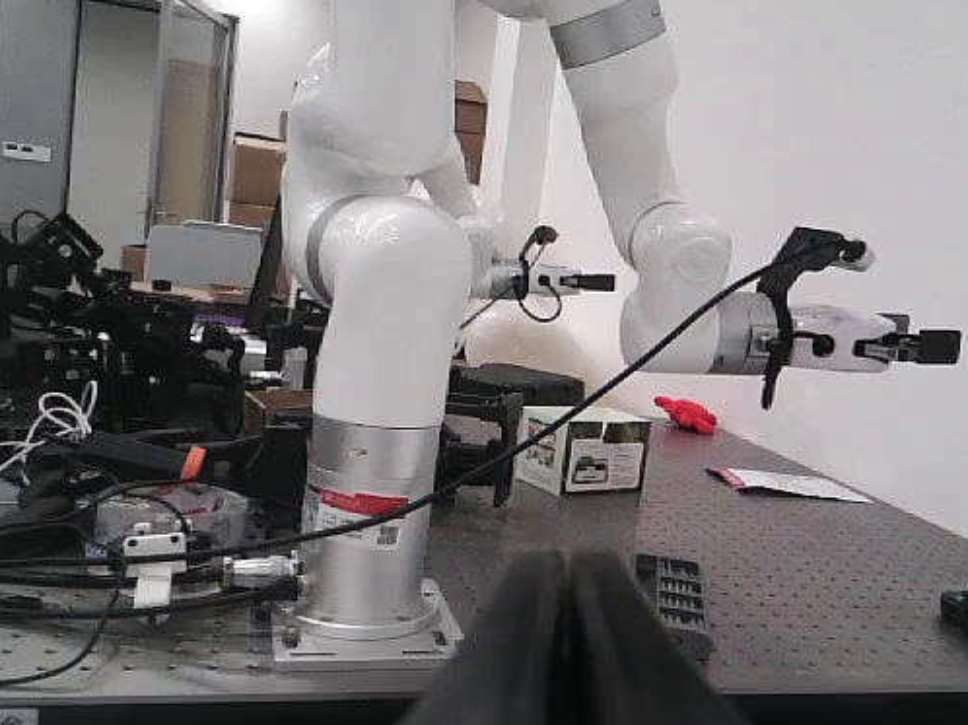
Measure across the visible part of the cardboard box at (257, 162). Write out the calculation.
Physical size ≈ 28.7 cm
Edge pixels: (252, 202), (261, 139)
Apparent size = √((261 - 252)² + (202 - 139)²) = 64 px
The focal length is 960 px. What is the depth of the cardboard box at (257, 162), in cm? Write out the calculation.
Depth = focal length · physical size / apparent size = 960 · 28.7 / 64 = 430.5 cm
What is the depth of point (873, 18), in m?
1.480
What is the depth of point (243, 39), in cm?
510.0
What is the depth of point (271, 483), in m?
0.887
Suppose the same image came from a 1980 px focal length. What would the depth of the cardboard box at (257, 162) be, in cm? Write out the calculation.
Depth = focal length · physical size / apparent size = 1980 · 28.7 / 64 = 887.9 cm
